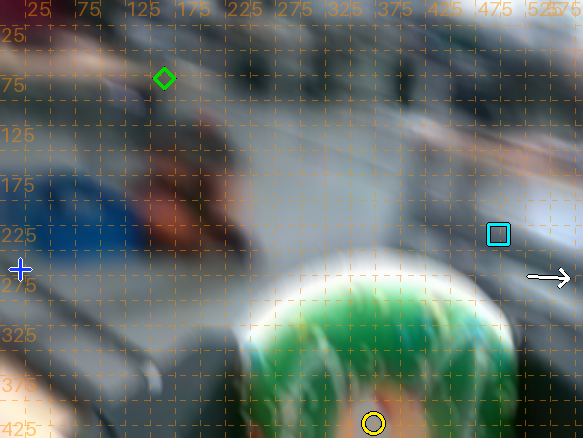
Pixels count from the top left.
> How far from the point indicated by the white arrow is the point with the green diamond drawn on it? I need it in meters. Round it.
Roughly 1.8 m.
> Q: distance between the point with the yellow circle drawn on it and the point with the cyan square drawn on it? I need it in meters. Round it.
Roughly 2.8 m.
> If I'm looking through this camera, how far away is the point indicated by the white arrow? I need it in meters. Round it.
Roughly 2.6 m.
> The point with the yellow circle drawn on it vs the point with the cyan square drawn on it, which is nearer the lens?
The point with the yellow circle drawn on it.
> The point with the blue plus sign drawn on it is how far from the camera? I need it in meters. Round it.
Roughly 2.7 m.
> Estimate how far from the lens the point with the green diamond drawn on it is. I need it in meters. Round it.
Roughly 3.1 m.
